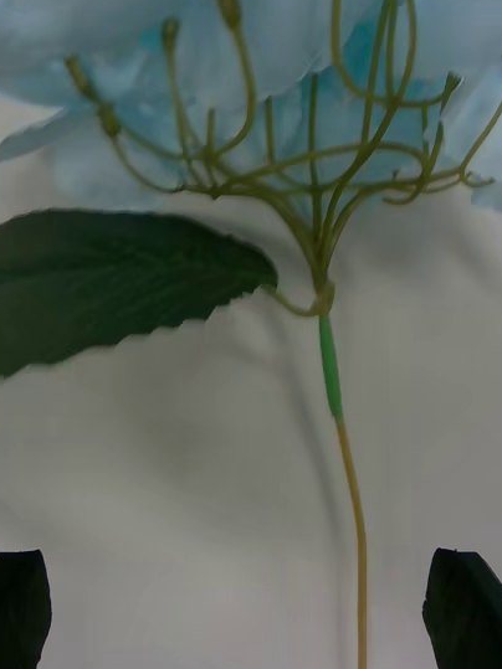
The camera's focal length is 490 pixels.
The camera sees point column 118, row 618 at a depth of 163 mm.
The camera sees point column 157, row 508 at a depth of 162 mm.
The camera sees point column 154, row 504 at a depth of 161 mm.
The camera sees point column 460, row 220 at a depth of 174 mm.
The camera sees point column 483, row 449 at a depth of 187 mm.
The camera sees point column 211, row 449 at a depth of 163 mm.
